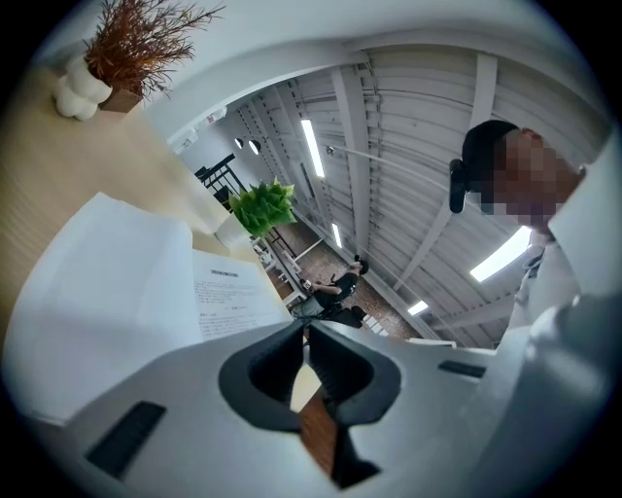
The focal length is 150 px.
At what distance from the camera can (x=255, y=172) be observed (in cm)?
483.0

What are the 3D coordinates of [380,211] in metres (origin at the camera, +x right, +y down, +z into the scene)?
(1.512, -0.806, 2.970)

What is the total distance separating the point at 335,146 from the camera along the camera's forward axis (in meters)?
2.121

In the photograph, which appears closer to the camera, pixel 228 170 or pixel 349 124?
pixel 349 124

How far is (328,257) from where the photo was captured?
478.1 cm

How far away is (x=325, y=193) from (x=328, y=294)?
136.46 inches

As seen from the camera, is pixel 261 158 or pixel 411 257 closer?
pixel 411 257

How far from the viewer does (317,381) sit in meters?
0.322

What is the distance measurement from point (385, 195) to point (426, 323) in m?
3.953

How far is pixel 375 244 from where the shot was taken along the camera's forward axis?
3926 millimetres

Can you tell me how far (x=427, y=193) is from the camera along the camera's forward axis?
5.859ft

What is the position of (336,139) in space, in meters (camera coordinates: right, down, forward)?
(0.512, -2.161, 2.498)

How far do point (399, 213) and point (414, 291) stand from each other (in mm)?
2326

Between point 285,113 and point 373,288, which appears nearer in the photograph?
point 285,113

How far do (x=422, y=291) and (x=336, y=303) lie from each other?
10.242ft

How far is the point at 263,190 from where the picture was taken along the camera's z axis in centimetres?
43.6

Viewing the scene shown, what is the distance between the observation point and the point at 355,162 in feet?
7.132

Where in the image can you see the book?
(117, 292)
